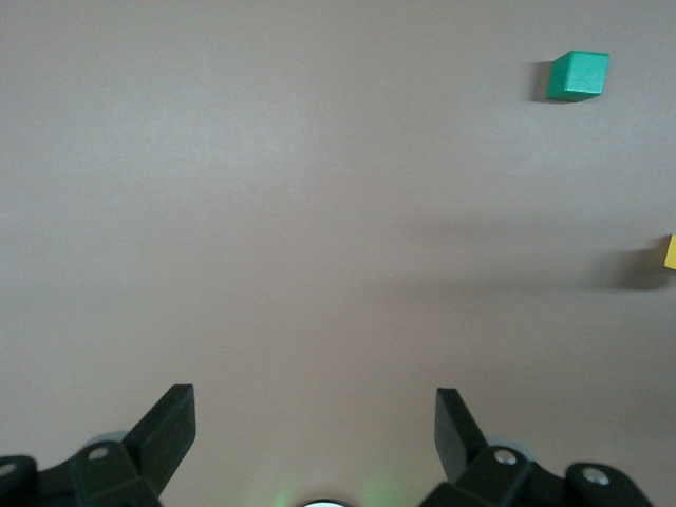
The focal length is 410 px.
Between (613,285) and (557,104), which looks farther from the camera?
(613,285)

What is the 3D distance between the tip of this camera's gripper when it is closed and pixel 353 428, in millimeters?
549

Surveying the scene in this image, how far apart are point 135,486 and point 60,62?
67.9 centimetres

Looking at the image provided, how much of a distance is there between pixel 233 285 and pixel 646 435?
70.4cm

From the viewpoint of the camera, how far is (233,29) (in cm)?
55.7

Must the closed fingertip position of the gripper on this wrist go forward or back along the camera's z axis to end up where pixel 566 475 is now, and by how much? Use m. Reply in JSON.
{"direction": "back", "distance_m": 0.065}

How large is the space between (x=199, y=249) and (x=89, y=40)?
0.324m

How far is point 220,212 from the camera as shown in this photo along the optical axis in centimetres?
60.6

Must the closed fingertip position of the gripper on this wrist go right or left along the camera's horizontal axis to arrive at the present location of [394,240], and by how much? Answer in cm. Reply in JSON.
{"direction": "right", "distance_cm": 8.9}

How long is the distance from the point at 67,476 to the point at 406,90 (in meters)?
0.571

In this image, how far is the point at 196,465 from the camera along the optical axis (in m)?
0.688

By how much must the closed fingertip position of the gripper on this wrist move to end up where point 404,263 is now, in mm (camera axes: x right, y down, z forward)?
(104, -54, 449)

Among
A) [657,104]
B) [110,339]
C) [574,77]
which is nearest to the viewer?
[574,77]

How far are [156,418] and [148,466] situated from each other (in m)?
0.013

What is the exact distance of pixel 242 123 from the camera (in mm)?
581

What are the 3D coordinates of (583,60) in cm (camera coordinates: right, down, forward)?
(30.5, -24.8, 51.0)

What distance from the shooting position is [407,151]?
58.3 centimetres

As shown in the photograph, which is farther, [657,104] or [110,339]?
[110,339]

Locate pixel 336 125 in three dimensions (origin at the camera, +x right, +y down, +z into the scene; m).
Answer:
(-0.007, -0.188, 0.578)

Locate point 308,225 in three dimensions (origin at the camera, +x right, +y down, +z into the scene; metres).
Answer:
(-0.048, -0.048, 0.606)

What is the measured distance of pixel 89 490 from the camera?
0.290 feet

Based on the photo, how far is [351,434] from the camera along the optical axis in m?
0.670

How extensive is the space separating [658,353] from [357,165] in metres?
0.551

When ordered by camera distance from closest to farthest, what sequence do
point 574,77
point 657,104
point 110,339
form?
1. point 574,77
2. point 657,104
3. point 110,339

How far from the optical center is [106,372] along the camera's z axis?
0.658m

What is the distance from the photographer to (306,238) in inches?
24.00
